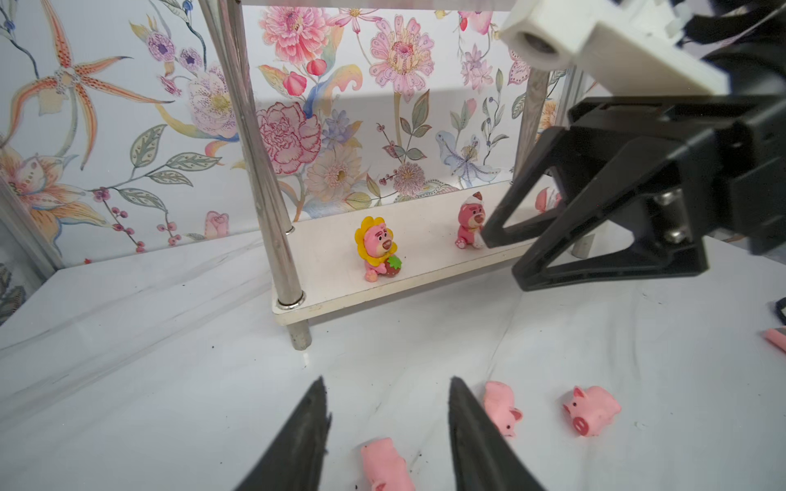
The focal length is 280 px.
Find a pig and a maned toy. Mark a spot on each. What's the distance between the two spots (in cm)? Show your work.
Pig: pixel (593, 408), depth ≈ 23.7 cm
Maned toy: pixel (372, 236), depth ≈ 30.9 cm
Gap across the image ≈ 23.9 cm
Depth gap = 30.9 - 23.7 = 7.2 cm
Distance = √(gap across the image² + depth gap²) = √(23.9² + 7.2²) = 25.0 cm
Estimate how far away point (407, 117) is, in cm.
65.3
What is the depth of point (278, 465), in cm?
6.1
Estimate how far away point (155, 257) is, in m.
0.501
